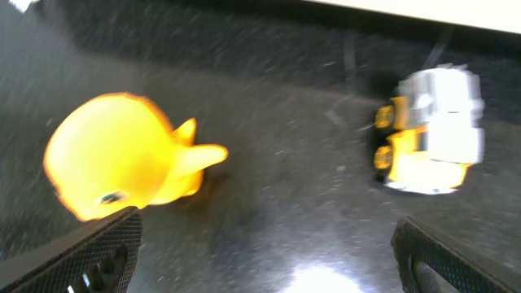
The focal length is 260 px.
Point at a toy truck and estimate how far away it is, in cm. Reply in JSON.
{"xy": [431, 133], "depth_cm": 20.9}
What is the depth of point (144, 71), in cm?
29.0
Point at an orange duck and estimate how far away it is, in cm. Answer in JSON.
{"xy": [122, 166], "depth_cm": 13.2}
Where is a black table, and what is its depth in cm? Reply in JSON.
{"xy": [284, 73], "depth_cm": 29.4}
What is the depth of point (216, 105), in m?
0.280
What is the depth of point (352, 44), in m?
0.308
